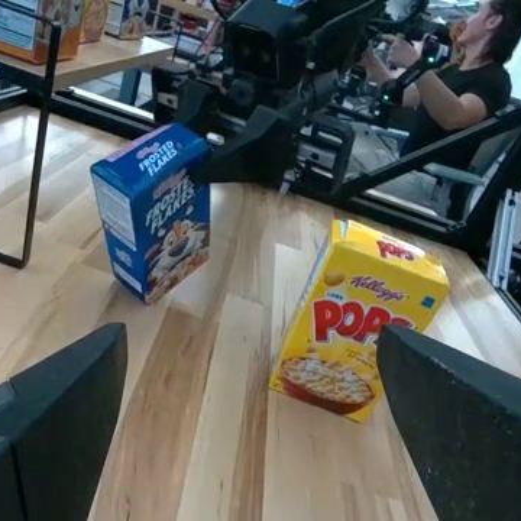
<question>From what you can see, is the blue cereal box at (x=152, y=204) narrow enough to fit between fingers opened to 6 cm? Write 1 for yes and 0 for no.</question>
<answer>0</answer>
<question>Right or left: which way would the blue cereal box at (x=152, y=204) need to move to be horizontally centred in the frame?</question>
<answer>Right.</answer>
